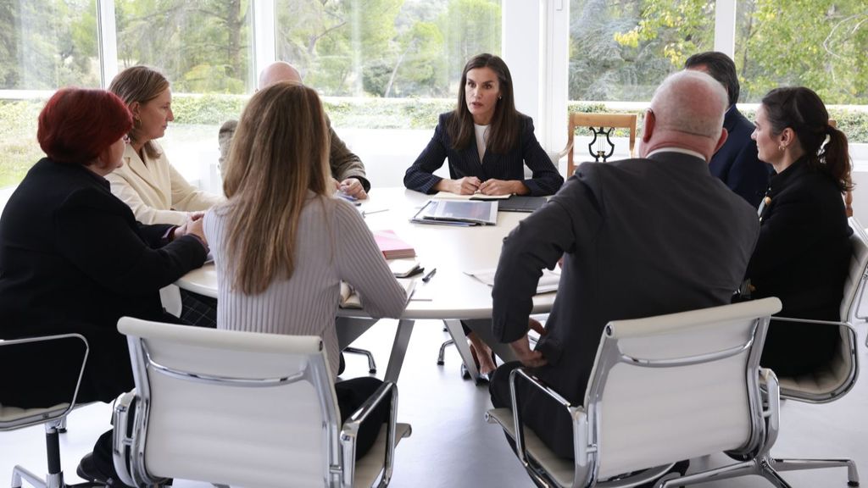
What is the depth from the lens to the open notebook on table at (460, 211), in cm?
317.8
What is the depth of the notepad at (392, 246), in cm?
256.4
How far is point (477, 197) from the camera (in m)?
3.695
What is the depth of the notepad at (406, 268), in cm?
237.8
